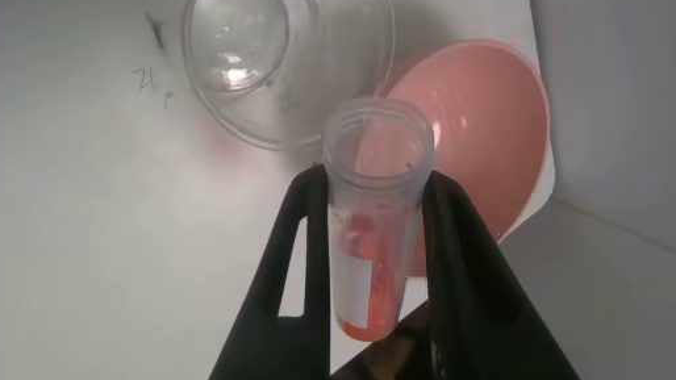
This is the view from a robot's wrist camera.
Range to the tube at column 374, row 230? About 12.7 centimeters
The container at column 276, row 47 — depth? About 25.2 centimeters
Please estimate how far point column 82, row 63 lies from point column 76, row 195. About 7.0 centimeters
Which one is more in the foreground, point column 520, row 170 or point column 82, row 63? Point column 82, row 63
